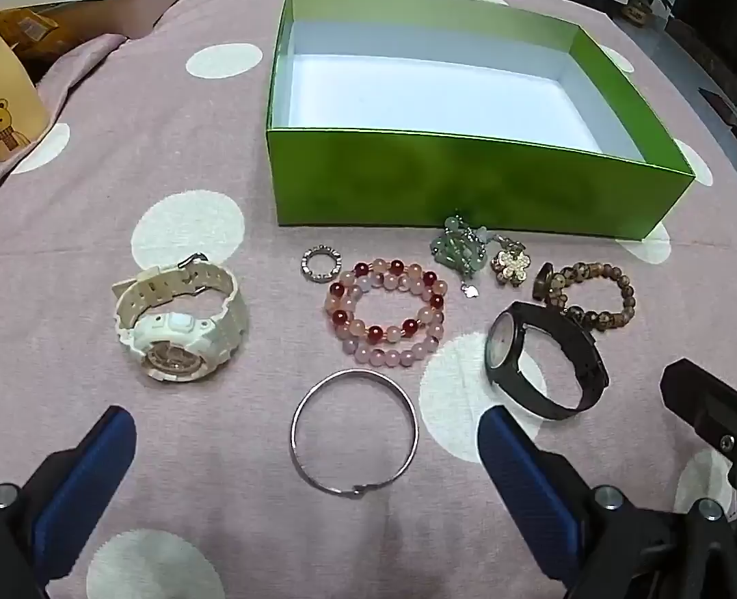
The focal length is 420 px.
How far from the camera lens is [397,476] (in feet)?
0.607

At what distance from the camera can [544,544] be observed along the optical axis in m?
0.073

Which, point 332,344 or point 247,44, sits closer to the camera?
point 332,344

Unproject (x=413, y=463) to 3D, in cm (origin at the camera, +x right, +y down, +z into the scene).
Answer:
(2.3, 7.8, 18.9)

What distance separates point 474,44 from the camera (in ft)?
1.086

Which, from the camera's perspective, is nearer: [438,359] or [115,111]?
[438,359]

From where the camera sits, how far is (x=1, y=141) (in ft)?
0.773

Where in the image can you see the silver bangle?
(355,433)

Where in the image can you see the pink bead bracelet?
(387, 309)

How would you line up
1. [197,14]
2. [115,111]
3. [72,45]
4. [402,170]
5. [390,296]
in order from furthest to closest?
[197,14] → [72,45] → [115,111] → [390,296] → [402,170]

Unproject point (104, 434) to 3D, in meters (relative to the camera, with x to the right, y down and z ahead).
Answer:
(-0.061, 0.033, 0.082)

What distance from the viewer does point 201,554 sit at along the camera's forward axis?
155 millimetres

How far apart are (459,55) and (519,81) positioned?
0.065 metres

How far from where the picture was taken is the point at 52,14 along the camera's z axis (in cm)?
26.5

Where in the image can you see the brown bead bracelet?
(588,293)

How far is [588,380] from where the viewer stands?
0.691 ft

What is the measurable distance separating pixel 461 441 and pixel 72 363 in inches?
8.28

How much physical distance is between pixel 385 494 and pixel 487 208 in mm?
166

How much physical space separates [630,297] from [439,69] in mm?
255

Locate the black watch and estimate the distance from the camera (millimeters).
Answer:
(543, 357), 222 millimeters

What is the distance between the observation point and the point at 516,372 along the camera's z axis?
19.2 centimetres

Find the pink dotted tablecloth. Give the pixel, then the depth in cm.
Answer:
[31,264], 21.0 cm

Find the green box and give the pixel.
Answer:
(476, 191)
